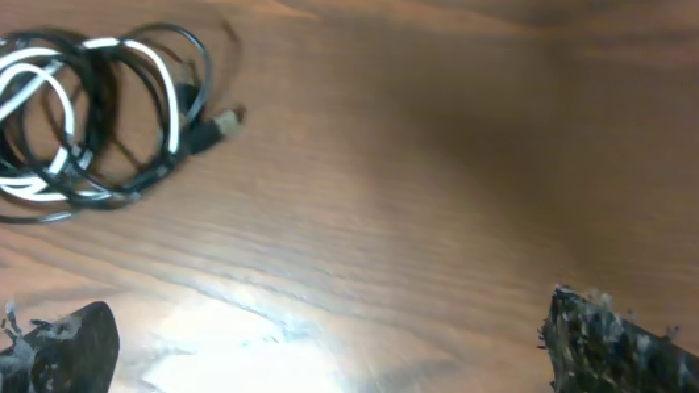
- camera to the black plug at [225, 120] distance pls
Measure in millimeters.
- Approximately 242 mm.
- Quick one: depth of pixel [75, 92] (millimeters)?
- Estimated at 251 mm.
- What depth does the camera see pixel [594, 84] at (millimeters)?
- Around 244 mm.
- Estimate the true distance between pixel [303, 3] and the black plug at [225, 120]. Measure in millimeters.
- Looks like 84 mm.
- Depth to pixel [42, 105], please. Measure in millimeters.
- 250 mm or so.
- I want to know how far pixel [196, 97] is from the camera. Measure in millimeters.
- Roughly 244 mm.
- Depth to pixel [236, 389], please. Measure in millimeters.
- That's 239 mm.
